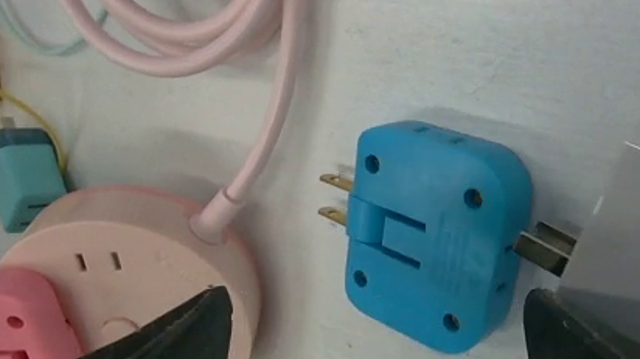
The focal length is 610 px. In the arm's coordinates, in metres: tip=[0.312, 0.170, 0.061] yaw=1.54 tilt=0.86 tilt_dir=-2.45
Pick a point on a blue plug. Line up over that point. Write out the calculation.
Blue plug: pixel (440, 198)
Going straight down, the gripper lands at: (453, 265)
Error right in the image ≈ -0.005 m
Error up in the image ≈ 0.019 m
Image right, in the arm's axes = (cos(yaw), sin(yaw)) = (cos(1.54), sin(1.54)) = (0.031, 1.000)
Image up, in the arm's axes = (-sin(yaw), cos(yaw)) = (-1.000, 0.031)
Move = error right × image right + error up × image up = -0.005 × (0.031, 1.000) + 0.019 × (-1.000, 0.031) = (-0.019, -0.004) m
Goal = tip + move = (0.312, 0.170) + (-0.019, -0.004) = (0.293, 0.166) m
Distance to move = √((-0.019)² + (-0.004)²) = 0.019 m
Already lined up (within 0.02 m)? 0.019 < 0.02, so yes
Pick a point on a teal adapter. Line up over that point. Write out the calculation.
Teal adapter: pixel (22, 174)
Going straight down, the gripper lands at: (453, 265)
Error right in the image ≈ -0.253 m
Error up in the image ≈ 0.000 m
Image right, in the arm's axes = (cos(yaw), sin(yaw)) = (cos(1.54), sin(1.54)) = (0.031, 1.000)
Image up, in the arm's axes = (-sin(yaw), cos(yaw)) = (-1.000, 0.031)
Move = error right × image right + error up × image up = -0.253 × (0.031, 1.000) + 0.000 × (-1.000, 0.031) = (-0.008, -0.253) m
Goal = tip + move = (0.312, 0.170) + (-0.008, -0.253) = (0.304, -0.083) m
Distance to move = √((-0.008)² + (-0.253)²) = 0.253 m
Already lined up (within 0.02 m)? 0.253 ≥ 0.02, so no
